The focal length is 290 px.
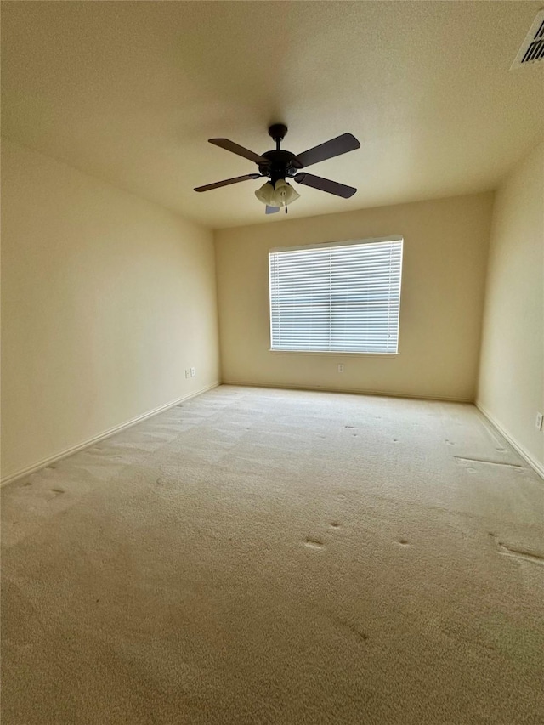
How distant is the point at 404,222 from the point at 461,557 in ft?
11.7

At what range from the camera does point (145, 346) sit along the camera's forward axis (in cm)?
335

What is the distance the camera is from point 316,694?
92 centimetres

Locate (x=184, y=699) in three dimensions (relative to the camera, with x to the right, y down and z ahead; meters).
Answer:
(-0.28, 1.06, 0.91)

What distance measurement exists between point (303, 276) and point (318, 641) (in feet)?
12.8

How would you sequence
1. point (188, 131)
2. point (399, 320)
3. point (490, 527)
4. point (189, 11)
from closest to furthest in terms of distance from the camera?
point (189, 11) → point (490, 527) → point (188, 131) → point (399, 320)

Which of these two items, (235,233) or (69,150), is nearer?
(69,150)

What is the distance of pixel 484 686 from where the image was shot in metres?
0.93

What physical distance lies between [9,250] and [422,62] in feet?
9.25

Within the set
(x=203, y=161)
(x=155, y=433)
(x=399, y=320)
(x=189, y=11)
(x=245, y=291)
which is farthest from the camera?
(x=245, y=291)

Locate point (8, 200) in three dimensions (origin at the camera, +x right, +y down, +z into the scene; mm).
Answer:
(-1867, -1152, 2061)

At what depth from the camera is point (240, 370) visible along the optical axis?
4.81 metres

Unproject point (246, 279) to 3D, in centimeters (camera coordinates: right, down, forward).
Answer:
(-39, -129, 449)

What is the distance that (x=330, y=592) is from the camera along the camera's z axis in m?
1.25

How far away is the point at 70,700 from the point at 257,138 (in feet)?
9.76

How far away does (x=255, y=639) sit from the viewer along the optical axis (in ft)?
3.54

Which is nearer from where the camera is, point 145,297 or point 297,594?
point 297,594

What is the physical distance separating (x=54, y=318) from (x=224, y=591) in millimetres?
2387

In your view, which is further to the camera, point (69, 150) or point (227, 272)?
point (227, 272)

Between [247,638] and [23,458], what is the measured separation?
2157 millimetres

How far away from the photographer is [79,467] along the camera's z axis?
7.66 ft

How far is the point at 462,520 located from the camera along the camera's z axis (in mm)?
1658

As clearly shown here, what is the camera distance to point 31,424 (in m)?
2.27
